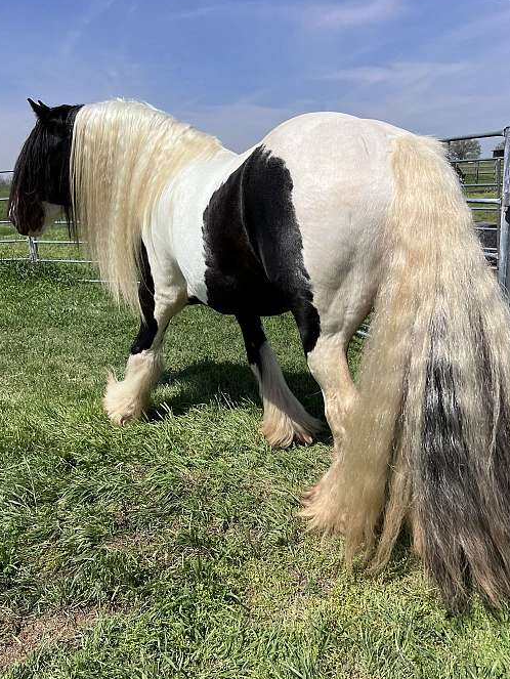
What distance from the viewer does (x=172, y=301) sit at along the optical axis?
9.95ft

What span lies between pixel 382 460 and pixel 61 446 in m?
1.92

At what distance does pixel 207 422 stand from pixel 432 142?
2.06 metres

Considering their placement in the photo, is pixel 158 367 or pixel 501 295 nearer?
pixel 501 295

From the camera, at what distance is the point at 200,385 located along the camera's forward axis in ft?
13.0

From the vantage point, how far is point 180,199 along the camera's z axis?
270 cm

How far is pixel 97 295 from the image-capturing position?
7283 mm

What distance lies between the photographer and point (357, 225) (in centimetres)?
188

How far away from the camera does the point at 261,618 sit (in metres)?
1.89

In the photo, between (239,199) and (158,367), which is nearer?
(239,199)

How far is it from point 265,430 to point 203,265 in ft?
3.55

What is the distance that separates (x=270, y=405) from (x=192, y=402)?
754mm

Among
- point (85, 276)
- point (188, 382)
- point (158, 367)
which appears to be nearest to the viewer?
point (158, 367)

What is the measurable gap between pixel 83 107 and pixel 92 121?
0.17m

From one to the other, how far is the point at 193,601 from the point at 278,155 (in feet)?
5.76

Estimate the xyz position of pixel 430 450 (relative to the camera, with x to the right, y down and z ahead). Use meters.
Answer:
(0.60, 0.38, 1.75)

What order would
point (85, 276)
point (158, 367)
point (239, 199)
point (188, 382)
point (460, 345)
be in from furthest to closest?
point (85, 276) > point (188, 382) > point (158, 367) > point (239, 199) > point (460, 345)

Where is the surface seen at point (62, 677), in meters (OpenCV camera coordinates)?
(-0.63, 1.11, 1.67)

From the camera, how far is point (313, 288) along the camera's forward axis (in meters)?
2.01

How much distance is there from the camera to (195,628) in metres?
1.84

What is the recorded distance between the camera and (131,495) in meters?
2.56

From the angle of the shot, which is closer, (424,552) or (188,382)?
(424,552)

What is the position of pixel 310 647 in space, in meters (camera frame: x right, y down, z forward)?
(0.19, 1.05, 1.73)
